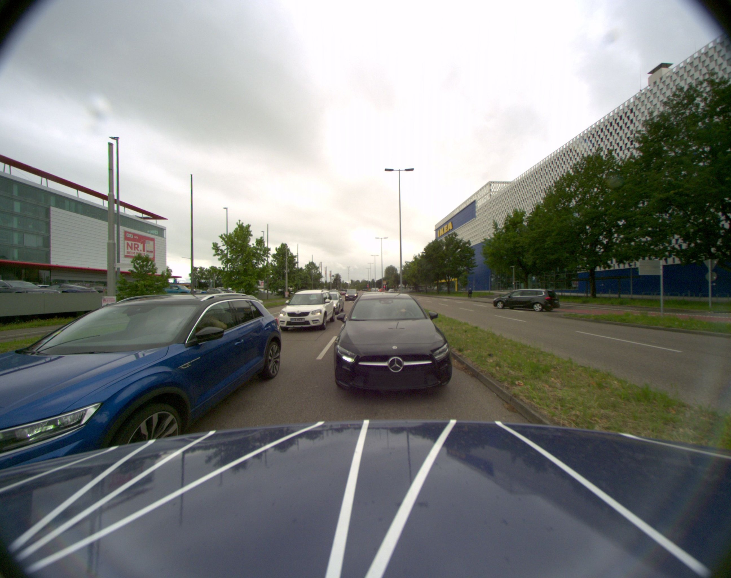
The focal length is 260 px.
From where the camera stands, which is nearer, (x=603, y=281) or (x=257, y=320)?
(x=257, y=320)

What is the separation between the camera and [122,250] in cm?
7767

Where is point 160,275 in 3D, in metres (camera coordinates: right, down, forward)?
(-15.08, -1.24, 18.76)

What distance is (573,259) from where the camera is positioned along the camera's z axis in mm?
29236

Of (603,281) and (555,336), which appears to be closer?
(555,336)

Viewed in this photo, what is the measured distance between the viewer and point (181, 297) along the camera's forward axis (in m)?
27.8

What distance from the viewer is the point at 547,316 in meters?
15.8

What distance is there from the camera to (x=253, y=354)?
3.88 metres

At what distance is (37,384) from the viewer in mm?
2064

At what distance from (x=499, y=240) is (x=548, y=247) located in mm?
10865

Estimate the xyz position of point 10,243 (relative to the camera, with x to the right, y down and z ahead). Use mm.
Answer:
(-73667, -10066, 53010)

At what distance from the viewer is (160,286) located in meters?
18.3

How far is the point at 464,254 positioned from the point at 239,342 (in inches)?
2502

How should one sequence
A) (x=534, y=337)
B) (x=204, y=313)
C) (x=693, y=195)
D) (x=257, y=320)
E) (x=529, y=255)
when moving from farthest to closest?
(x=529, y=255), (x=693, y=195), (x=534, y=337), (x=257, y=320), (x=204, y=313)

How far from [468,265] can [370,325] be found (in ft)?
200

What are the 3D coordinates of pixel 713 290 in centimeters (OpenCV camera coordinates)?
(3875, -14, 2871)

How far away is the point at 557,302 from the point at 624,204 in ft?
45.1

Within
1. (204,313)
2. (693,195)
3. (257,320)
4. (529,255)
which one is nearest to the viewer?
(204,313)

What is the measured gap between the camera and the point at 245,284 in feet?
101

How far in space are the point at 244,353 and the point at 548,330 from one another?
1108cm

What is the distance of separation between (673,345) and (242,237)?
35865mm

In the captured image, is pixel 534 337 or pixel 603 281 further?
pixel 603 281

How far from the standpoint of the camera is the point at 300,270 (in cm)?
4985
